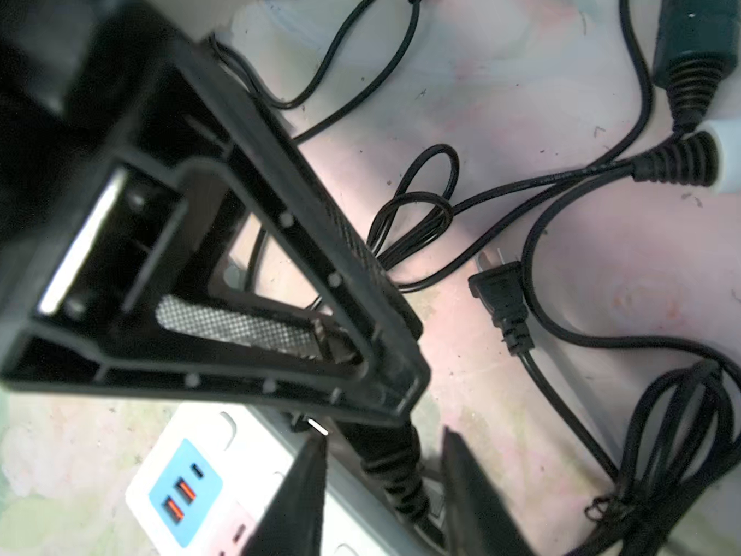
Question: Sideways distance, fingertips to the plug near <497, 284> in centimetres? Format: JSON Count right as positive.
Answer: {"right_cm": 6.1}

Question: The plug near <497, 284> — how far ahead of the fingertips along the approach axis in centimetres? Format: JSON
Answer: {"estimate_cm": 9.2}

